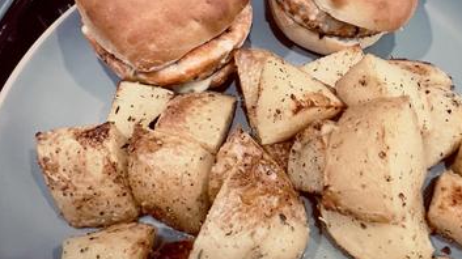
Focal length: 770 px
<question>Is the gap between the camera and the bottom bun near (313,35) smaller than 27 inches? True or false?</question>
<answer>True</answer>
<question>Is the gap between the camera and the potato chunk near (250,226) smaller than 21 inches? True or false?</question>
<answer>True</answer>
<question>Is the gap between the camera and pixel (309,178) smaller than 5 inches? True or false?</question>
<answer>False</answer>
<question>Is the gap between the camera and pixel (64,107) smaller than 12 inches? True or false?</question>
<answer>False</answer>
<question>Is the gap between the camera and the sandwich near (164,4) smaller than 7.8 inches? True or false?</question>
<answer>False</answer>
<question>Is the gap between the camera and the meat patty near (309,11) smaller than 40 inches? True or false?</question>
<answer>True</answer>
